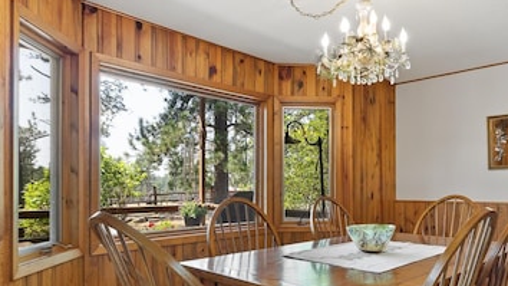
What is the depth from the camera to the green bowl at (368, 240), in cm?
199.3
